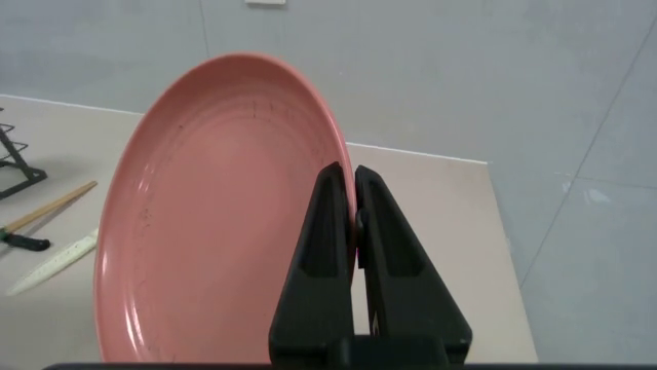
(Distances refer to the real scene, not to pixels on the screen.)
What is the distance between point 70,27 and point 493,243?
3.334 feet

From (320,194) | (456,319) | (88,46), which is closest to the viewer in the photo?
(456,319)

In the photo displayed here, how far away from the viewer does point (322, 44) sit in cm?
63.9

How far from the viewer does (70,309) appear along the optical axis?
1.208 ft

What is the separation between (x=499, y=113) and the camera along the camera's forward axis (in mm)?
614

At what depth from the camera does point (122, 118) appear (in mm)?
839

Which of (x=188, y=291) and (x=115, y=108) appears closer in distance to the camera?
(x=188, y=291)

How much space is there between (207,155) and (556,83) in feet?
2.026

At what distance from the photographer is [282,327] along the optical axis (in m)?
0.064

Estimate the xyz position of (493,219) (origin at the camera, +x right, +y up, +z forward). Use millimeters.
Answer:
(259, -54, 518)

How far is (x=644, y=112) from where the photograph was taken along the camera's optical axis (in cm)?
54.9

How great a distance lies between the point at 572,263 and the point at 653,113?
0.346m

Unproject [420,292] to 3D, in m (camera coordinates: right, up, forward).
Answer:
(0.020, -0.023, 0.072)

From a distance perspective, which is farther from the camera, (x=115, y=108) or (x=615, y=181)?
(x=115, y=108)

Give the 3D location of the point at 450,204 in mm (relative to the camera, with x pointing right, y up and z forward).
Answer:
(204, -32, 552)

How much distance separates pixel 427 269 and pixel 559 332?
1.026 meters

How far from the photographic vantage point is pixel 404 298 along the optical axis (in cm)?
7.1

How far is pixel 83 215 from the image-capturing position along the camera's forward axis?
512 mm

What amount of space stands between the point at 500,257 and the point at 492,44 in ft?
1.154

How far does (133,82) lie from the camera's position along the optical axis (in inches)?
32.85

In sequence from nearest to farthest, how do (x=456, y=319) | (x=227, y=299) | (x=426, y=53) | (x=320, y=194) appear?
(x=456, y=319), (x=320, y=194), (x=227, y=299), (x=426, y=53)

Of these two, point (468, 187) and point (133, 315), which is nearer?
point (133, 315)

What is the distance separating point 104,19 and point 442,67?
749 mm
